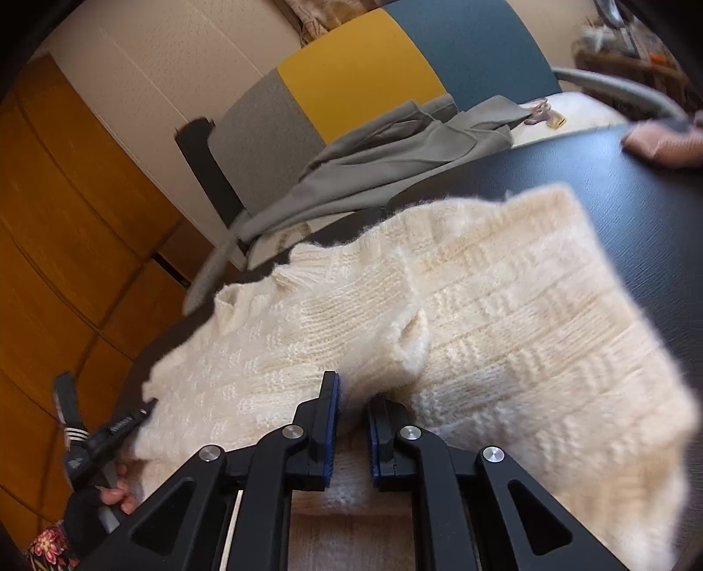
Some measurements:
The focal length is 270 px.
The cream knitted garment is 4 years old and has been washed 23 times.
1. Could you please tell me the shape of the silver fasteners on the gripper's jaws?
Round
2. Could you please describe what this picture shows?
A black gripper pinches a cream knitted garment on a dark surface, with a second gripper held by a hand at the left and a chair with grey, yellow and blue sections on its back behind.
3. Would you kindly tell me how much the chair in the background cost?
I'm sorry, but the photo can't tell me the chair's price.
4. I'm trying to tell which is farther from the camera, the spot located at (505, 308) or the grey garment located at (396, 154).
The grey garment.
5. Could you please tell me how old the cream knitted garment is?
4 years old
